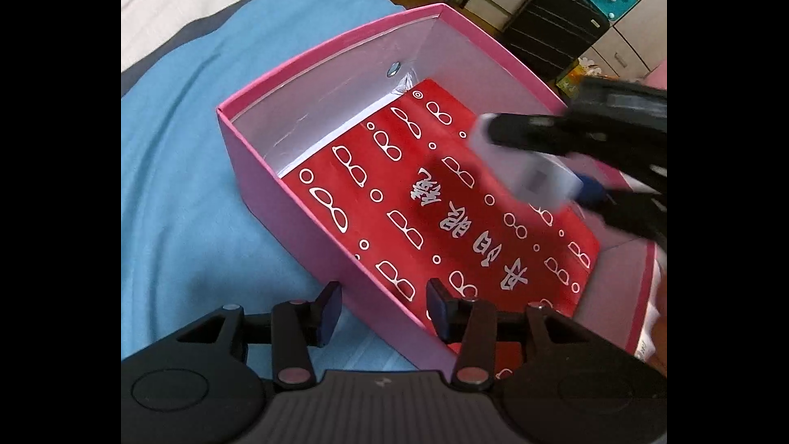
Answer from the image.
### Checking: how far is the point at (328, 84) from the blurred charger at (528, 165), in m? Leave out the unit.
0.131

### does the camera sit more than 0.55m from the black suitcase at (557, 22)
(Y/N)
Y.

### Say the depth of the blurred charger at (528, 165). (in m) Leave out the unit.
0.132

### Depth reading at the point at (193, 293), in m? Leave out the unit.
0.171

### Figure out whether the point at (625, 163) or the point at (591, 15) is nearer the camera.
point at (625, 163)

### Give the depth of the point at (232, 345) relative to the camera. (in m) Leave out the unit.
0.069

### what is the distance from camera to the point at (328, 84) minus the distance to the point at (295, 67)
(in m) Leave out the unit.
0.039

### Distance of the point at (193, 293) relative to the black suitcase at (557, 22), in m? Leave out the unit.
1.484

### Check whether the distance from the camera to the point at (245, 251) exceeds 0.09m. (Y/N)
Y.

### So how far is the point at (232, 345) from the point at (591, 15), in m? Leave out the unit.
1.489

